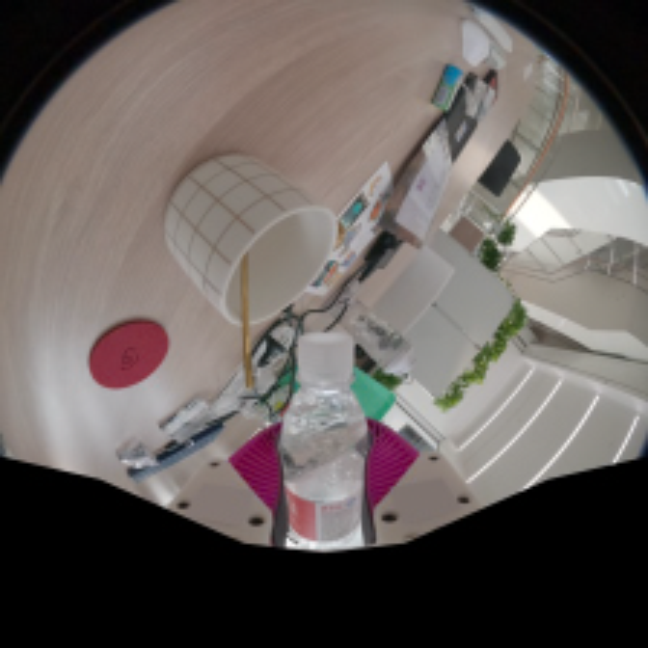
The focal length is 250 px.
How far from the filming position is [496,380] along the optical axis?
5.53 meters

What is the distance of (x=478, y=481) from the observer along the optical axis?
4.32 meters

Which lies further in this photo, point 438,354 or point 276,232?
point 438,354

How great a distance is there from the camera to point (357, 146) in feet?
0.69

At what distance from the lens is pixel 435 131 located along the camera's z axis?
25.6cm

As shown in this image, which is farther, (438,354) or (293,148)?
(438,354)

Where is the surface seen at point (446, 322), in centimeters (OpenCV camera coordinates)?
(135.9, -0.1, 260.7)

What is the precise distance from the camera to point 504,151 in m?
0.92

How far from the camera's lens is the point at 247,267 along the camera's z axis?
147 mm

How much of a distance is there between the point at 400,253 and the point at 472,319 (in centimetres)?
237.4

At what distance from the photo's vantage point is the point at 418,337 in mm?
2731

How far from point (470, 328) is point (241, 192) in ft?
9.60

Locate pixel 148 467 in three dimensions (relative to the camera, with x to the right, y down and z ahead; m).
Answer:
(-0.356, 0.292, 0.344)

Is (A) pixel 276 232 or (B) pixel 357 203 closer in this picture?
(A) pixel 276 232

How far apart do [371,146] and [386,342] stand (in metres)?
0.38

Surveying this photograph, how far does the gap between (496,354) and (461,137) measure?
2919 mm

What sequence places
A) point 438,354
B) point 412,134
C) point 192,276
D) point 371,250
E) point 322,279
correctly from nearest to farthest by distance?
point 192,276 → point 412,134 → point 322,279 → point 371,250 → point 438,354

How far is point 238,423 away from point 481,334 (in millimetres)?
2710

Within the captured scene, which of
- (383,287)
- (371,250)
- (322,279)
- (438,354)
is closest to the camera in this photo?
(322,279)

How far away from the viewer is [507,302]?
2330mm

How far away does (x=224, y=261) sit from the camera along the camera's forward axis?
0.11 meters

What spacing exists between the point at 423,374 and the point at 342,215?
2746 millimetres

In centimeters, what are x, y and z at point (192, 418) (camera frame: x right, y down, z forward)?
(-21.6, 15.4, 34.7)
